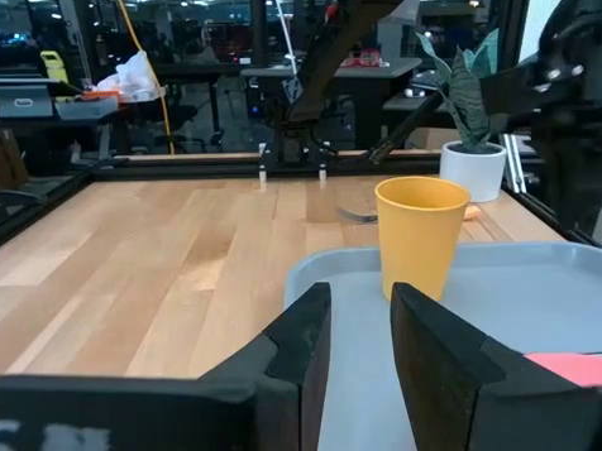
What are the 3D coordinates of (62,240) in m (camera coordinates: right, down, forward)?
(-0.319, 0.020, 0.562)

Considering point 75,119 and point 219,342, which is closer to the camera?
point 219,342

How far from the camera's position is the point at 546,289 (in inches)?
16.41

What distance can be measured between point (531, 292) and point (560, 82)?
21.9 centimetres

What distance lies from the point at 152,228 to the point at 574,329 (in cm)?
52.5

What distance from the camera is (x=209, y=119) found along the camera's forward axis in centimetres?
337.8

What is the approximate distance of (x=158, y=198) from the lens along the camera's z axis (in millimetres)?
704

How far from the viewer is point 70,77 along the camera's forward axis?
7.139 feet

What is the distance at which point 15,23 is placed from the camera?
3030 millimetres

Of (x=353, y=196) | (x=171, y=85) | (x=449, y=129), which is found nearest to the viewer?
(x=353, y=196)

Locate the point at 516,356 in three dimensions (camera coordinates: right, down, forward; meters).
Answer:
(0.035, 0.022, 0.065)

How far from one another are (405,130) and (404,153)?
8.4cm

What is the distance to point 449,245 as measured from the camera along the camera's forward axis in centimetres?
35.5

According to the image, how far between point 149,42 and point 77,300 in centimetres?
314.7

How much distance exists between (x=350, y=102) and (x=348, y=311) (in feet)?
2.934

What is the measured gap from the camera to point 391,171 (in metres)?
0.788

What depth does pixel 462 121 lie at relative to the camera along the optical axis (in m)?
0.642

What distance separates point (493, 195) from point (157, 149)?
2690 millimetres

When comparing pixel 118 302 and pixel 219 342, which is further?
pixel 118 302

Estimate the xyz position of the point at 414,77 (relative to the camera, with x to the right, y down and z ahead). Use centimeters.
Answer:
(36.1, -47.2, 128.7)

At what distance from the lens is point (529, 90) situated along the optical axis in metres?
0.287

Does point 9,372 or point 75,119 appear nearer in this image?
point 9,372

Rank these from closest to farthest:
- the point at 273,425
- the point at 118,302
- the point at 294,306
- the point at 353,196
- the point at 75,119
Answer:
the point at 273,425, the point at 294,306, the point at 118,302, the point at 353,196, the point at 75,119
